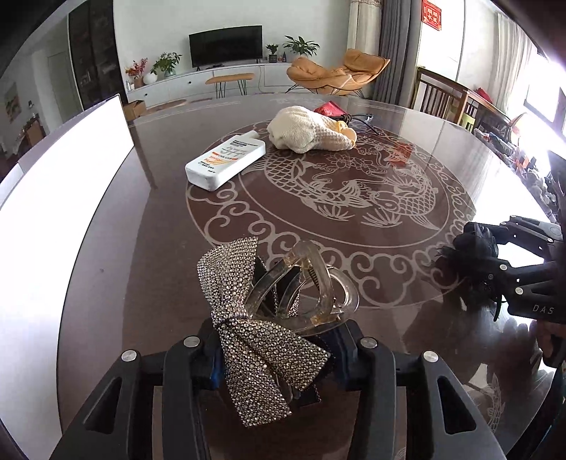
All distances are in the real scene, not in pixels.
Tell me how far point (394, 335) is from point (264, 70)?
326.5 cm

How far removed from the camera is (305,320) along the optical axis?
9.0cm

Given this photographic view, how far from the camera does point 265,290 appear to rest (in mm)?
93

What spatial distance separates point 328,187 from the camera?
204 mm

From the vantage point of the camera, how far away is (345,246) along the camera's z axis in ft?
0.523

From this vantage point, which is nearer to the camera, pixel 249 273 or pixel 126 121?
pixel 249 273

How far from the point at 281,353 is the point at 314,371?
0.050 ft

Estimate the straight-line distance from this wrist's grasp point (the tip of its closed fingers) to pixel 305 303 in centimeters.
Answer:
1.8

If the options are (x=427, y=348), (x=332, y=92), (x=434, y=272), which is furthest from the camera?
(x=332, y=92)

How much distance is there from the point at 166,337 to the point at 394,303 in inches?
5.94

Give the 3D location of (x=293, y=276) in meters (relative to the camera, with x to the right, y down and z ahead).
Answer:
(0.007, 0.015, 0.098)

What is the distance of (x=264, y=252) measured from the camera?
15.6 cm

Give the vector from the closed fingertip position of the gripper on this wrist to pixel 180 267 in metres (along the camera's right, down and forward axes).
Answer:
(-0.071, -0.018, 0.017)

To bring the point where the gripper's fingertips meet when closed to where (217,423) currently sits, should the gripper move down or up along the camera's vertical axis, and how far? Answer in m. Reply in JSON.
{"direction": "down", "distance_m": 0.062}

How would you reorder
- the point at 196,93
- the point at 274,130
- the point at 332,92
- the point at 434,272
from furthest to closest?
the point at 196,93 → the point at 332,92 → the point at 274,130 → the point at 434,272

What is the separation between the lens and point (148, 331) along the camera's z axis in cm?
11.6

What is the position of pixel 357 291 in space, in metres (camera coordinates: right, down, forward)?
(0.054, 0.031, 0.137)

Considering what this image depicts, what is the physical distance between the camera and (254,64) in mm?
2205

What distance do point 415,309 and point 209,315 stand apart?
13.9cm

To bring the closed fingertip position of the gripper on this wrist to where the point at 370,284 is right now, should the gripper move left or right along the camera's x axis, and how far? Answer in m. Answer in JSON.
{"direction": "right", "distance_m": 0.065}

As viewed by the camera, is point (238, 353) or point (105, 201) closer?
point (238, 353)

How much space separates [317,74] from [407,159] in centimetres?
228.2

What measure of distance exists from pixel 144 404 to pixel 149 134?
426mm

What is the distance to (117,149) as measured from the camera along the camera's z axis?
0.236 m

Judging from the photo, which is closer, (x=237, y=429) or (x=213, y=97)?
(x=237, y=429)

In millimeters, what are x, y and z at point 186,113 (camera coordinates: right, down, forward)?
(-197, -285, 382)

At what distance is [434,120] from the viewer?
0.452m
